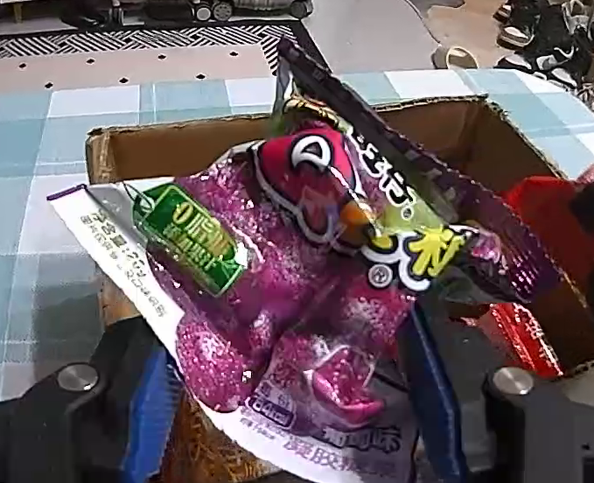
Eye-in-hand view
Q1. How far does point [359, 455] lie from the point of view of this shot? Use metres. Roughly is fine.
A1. approx. 0.10 metres

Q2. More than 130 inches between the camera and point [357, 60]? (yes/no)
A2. no

